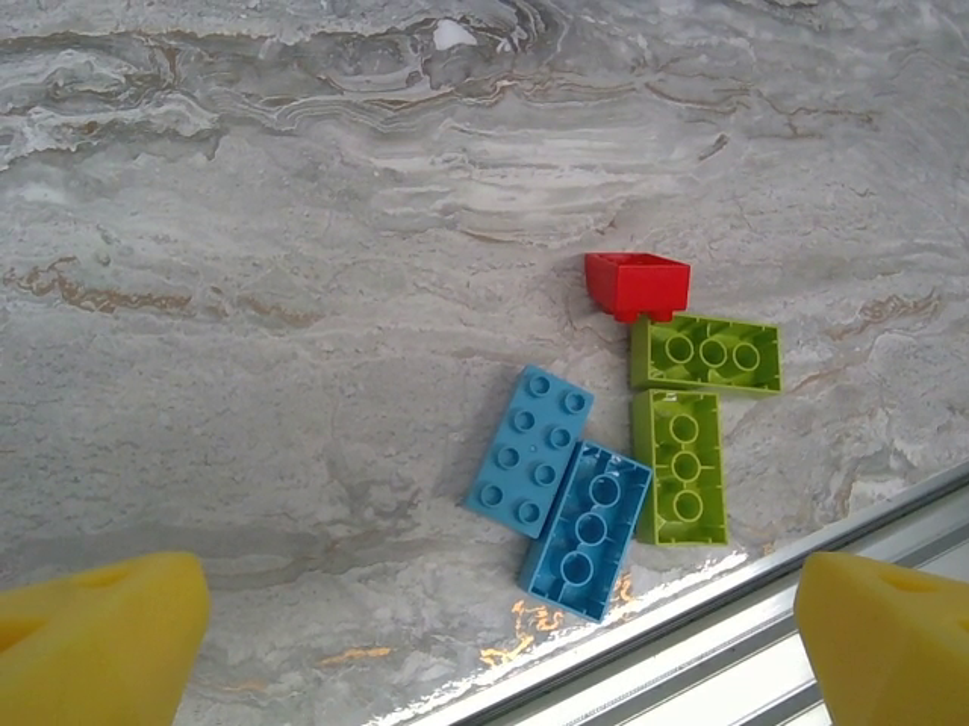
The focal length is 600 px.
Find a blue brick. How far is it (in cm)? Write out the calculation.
Pixel: (542, 419)
Edges: (500, 522), (562, 380)
Size in the image = sqrt((562 - 500)^2 + (522 - 380)^2) = 155 px
Real size ≈ 6.3 cm
Distance from the camera = focal length * real size / size in the image = 600 * 6.3 / 155 = 24.4 cm
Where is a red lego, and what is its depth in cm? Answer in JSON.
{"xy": [630, 283], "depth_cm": 23.8}
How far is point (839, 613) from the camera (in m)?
0.082
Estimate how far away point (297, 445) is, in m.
0.242
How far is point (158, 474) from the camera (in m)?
0.230
